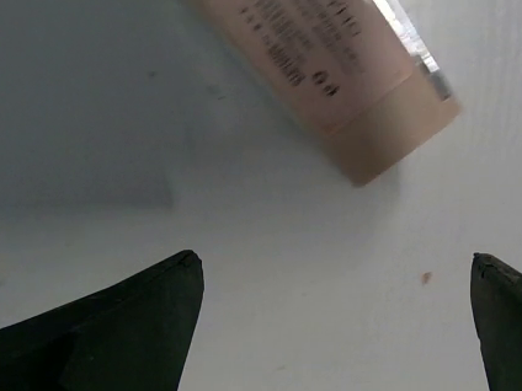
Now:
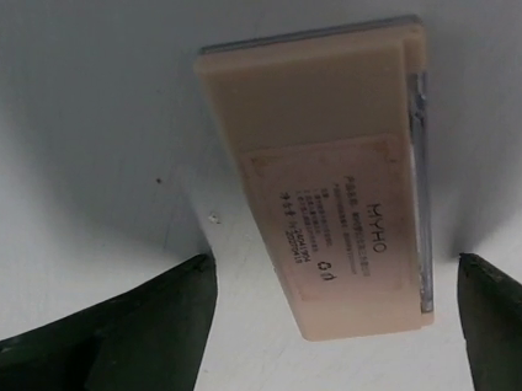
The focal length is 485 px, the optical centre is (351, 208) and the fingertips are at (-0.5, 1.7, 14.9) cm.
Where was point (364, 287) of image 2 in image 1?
[369, 88]
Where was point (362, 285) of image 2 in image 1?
[366, 87]
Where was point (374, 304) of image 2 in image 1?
[390, 105]
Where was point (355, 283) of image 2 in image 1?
[358, 87]
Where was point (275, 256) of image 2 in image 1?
[274, 89]
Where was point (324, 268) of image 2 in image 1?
[321, 81]
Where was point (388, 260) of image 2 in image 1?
[370, 40]
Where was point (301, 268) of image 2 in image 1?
[302, 92]
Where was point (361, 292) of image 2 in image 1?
[369, 95]
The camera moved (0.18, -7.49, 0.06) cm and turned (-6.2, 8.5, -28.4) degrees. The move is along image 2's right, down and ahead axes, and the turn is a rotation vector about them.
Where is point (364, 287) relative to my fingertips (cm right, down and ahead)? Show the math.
In image 1: (369, 88)
Lens distortion: small
Corrected for the turn = (369, 88) rotated by (6.2, -8.5, 28.4) degrees = (369, 39)
Shift in y = 39 − 287 = -248 px
Pixels from centre = 39 − 208 = -169 px
Depth = (focal length × move down − pixels from centre × move ahead) ÷ shift = (485 × (-7.49) − (-169) × 0.06) ÷ (-248) = (-3632.65 − (-10.14)) ÷ (-248) = -3622.51 ÷ (-248) = 14.6 cm
Right of the camera = (x − centre x) × depth ÷ focal length = (364 − 351) × 14.6 ÷ 485 = 0.4 cm
Down from the camera = (y − centre y) × depth ÷ focal length = (287 − 208) × 14.6 ÷ 485 = 2.4 cm
From the fingertips = (right, down, depth) − fingertips = (0.4, 2.4, 14.6) − (-0.5, 1.7, 14.9) = (0.9, 0.7, -0.3) cm
Between the fingers? yes
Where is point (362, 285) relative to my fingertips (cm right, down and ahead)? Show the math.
In image 1: (366, 87)
Lens distortion: small
Corrected for the turn = (366, 87) rotated by (6.2, -8.5, 28.4) degrees = (367, 37)
Shift in y = 37 − 285 = -248 px
Pixels from centre = 37 − 208 = -171 px
Depth = (focal length × move down − pixels from centre × move ahead) ÷ shift = (485 × (-7.49) − (-171) × 0.06) ÷ (-248) = (-3632.65 − (-10.26)) ÷ (-248) = -3622.39 ÷ (-248) = 14.6 cm
Right of the camera = (x − centre x) × depth ÷ focal length = (362 − 351) × 14.6 ÷ 485 = 0.3 cm
Down from the camera = (y − centre y) × depth ÷ focal length = (285 − 208) × 14.6 ÷ 485 = 2.3 cm
From the fingertips = (right, down, depth) − fingertips = (0.3, 2.3, 14.6) − (-0.5, 1.7, 14.9) = (0.8, 0.6, -0.3) cm
Between the fingers? yes
